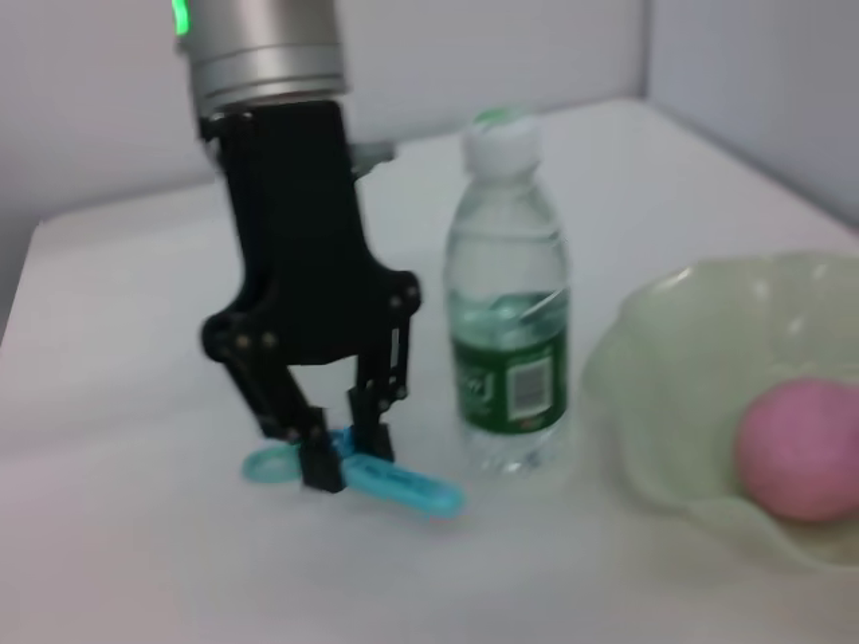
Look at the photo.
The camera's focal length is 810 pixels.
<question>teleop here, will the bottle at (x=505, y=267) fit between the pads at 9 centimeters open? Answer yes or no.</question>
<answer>Yes</answer>
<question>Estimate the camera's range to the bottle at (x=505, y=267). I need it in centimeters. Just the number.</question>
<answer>35.9</answer>
